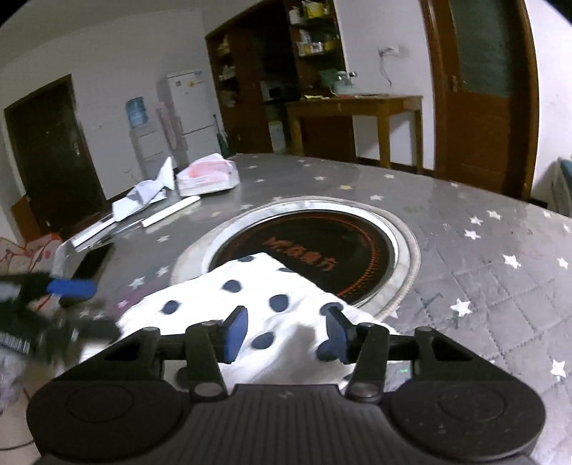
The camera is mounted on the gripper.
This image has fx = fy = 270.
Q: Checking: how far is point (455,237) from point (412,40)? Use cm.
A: ~212.0cm.
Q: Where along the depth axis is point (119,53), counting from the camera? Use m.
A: ~2.362m.
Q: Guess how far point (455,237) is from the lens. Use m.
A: ~0.303m.
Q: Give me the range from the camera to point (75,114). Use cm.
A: ~234.6cm.
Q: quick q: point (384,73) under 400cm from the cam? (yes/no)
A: Yes.
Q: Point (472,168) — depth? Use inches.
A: ~70.4in.
